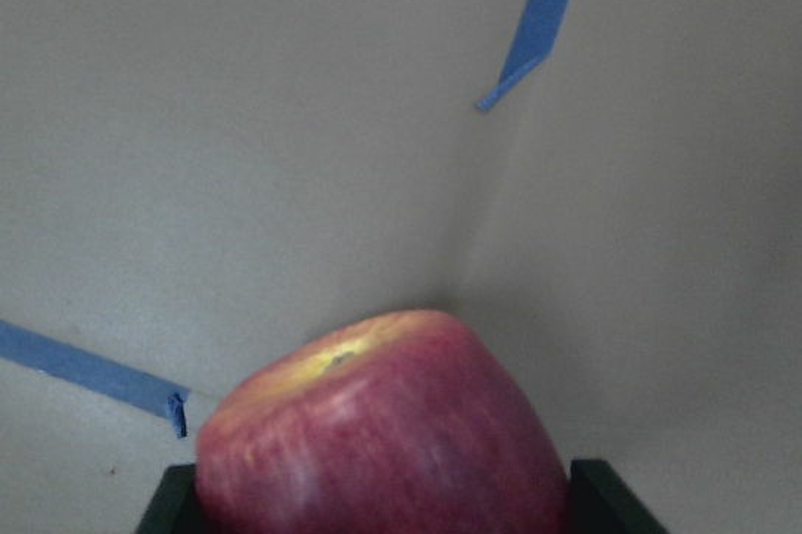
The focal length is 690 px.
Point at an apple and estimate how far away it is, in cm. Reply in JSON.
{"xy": [381, 460], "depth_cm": 12.4}
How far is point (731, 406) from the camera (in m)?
0.174
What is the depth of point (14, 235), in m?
0.194
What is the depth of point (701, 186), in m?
0.173
